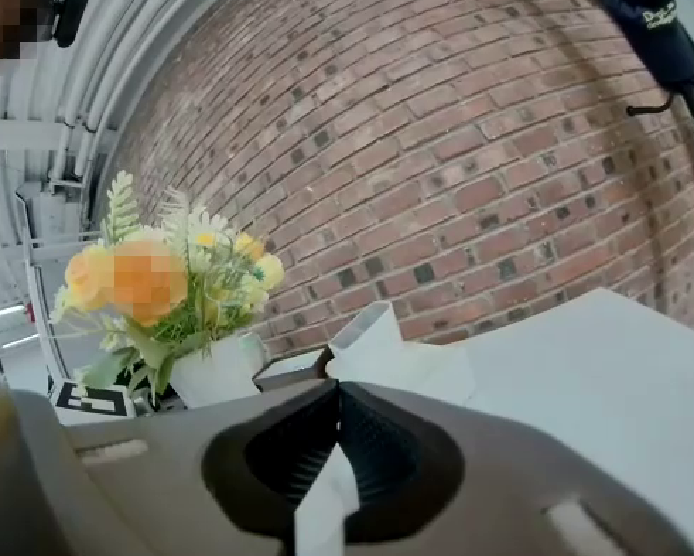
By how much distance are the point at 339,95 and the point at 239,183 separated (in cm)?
40.4

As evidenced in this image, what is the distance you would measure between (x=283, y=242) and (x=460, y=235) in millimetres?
462

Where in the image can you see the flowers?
[163, 289]

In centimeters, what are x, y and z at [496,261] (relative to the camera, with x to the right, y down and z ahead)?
(33.5, -3.7, 43.0)

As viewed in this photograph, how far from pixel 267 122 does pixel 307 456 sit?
0.752 meters

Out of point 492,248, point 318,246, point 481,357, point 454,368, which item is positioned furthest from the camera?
point 318,246

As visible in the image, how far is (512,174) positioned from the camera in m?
0.381

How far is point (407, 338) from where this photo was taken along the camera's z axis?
1.742 feet

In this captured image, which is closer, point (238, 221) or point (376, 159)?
point (376, 159)

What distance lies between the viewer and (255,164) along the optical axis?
22.89 inches

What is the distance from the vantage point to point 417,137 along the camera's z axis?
432mm

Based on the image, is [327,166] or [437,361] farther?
[327,166]

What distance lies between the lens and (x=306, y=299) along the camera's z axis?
1.997 feet

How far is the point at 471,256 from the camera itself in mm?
447

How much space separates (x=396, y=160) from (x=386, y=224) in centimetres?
15.2

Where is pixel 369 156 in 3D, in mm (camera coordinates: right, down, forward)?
(57, -293, 475)

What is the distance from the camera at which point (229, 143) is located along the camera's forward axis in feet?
1.959

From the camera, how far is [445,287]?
47.8 centimetres
